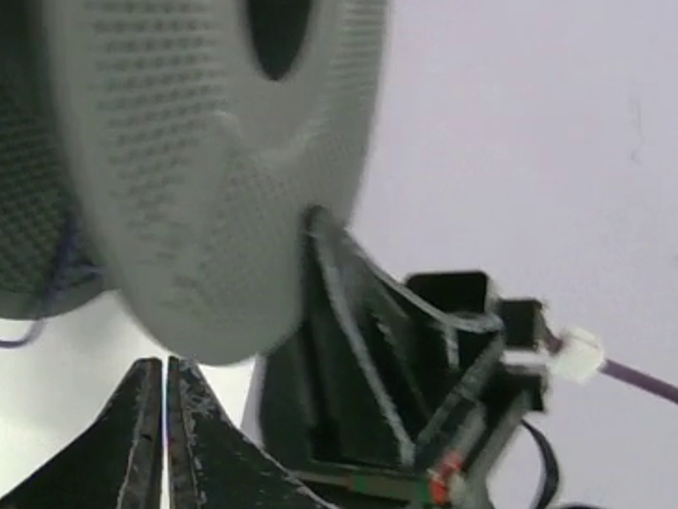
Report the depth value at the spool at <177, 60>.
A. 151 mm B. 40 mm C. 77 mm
A
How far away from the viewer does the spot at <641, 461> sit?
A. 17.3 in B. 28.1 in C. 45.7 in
B
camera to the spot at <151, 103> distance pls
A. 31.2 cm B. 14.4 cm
B
